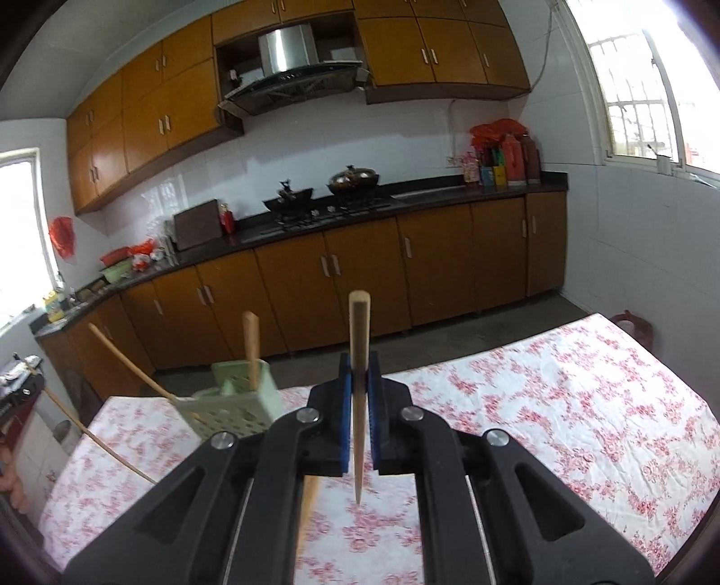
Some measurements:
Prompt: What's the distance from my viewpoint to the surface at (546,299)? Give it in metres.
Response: 1.65 m.

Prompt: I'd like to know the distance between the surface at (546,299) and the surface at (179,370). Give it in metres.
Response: 2.76 m.

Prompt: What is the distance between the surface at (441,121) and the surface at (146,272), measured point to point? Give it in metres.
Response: 2.34 m.

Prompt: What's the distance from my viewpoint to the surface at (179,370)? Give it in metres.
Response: 1.71 m.

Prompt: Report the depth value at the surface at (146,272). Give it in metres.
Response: 1.48 m.

